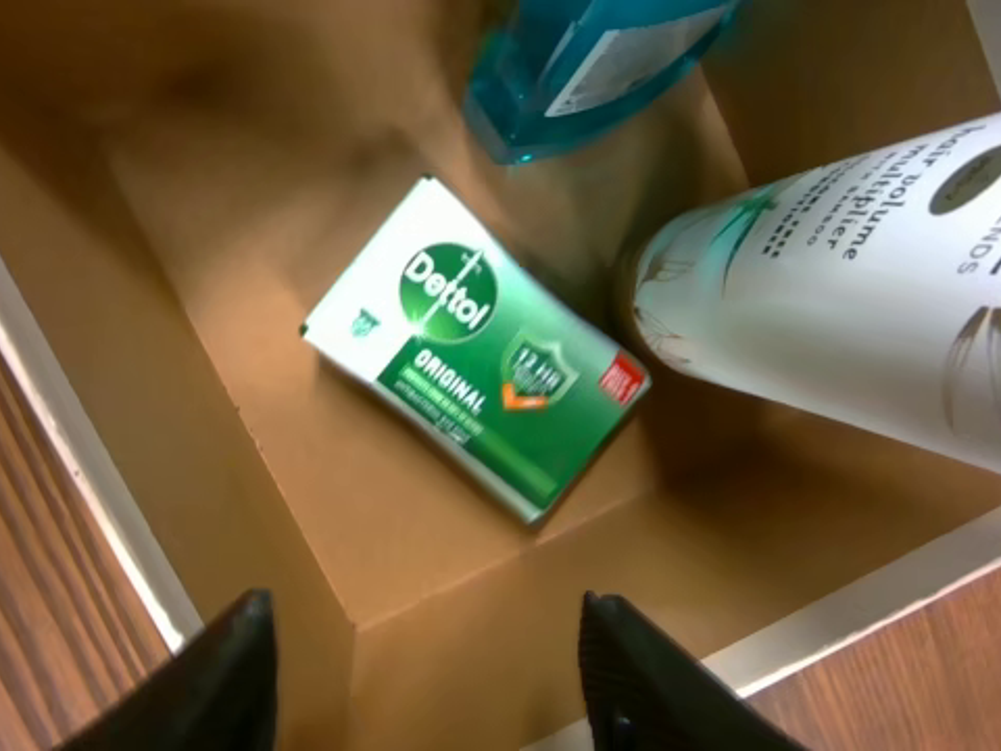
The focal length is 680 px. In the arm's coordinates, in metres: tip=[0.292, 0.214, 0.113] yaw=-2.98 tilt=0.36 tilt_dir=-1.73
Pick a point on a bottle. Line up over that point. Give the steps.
Bottle: pixel (885, 293)
Where the gripper would land: (402, 448)
Error right in the picture: about 0.062 m
Error up in the picture: about 0.047 m
Picture right, in the arm's axes = (cos(yaw), sin(yaw)) = (cos(-2.98), sin(-2.98)) = (-0.987, -0.161)
Picture up, in the arm's axes = (-sin(yaw), cos(yaw)) = (0.161, -0.987)
Move = error right * picture right + error up * picture up = 0.062 * (-0.987, -0.161) + 0.047 * (0.161, -0.987) = (-0.054, -0.056) m
Goal = tip + move = (0.292, 0.214) + (-0.054, -0.056) = (0.238, 0.158) m
Distance to move = sqrt((-0.054)^2 + (-0.056)^2) = 0.078 m
Lined up before the move (within 0.02 m)? 0.078 >= 0.02, so no
